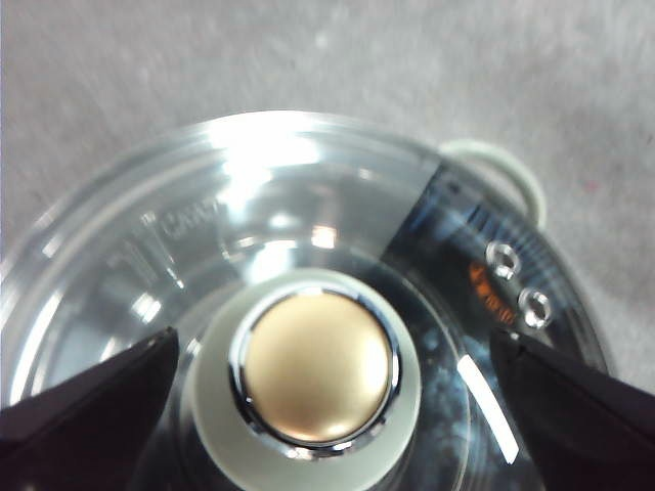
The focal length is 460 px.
Q: The distance from the gripper fingertips to the knob at (319, 363) is what? No need to be exact.
A: 1 cm
